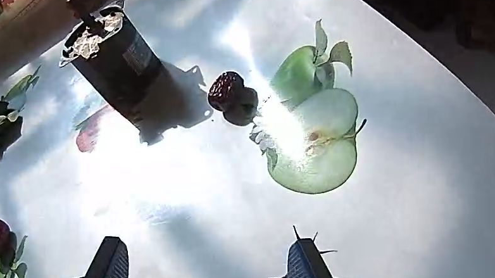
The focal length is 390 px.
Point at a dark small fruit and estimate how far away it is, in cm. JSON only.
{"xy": [223, 92], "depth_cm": 23.8}
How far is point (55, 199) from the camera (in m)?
0.281
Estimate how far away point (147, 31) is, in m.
0.364
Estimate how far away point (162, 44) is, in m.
0.335
